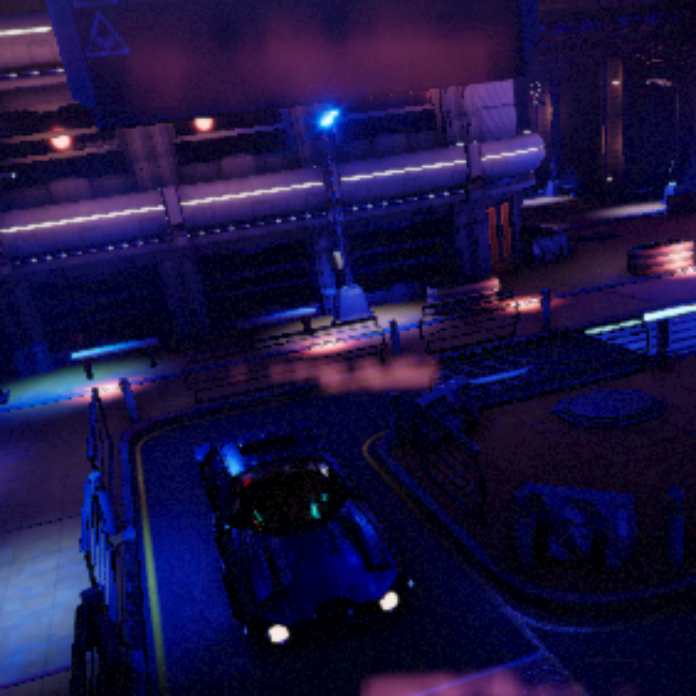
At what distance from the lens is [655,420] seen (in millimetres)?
14259

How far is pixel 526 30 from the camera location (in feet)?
16.7

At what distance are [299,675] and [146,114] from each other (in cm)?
650

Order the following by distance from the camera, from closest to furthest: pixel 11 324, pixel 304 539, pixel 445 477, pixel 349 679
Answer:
pixel 349 679 → pixel 304 539 → pixel 445 477 → pixel 11 324

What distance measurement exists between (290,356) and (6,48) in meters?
10.7

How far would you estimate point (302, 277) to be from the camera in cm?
2791

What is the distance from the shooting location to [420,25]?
194 inches

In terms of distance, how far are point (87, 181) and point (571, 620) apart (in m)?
21.0

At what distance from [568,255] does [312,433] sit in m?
23.3

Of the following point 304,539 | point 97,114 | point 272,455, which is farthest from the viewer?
point 272,455

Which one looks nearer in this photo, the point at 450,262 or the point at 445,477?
the point at 445,477

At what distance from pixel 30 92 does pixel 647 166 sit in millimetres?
34964

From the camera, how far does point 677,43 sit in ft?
144

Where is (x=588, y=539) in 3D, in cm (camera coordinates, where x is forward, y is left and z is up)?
(968, -311, -248)

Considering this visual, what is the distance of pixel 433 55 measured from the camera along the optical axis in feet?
16.3

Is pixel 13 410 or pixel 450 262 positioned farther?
pixel 450 262

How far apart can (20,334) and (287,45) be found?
23.0 m

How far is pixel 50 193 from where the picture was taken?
2524 cm

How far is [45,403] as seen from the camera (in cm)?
2199

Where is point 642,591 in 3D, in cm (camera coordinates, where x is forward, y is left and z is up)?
(897, -360, -296)

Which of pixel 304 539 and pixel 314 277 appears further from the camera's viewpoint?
pixel 314 277

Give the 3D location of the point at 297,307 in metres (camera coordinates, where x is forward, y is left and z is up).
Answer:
(27.88, 1.61, 1.09)

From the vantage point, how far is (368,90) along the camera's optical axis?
490 centimetres
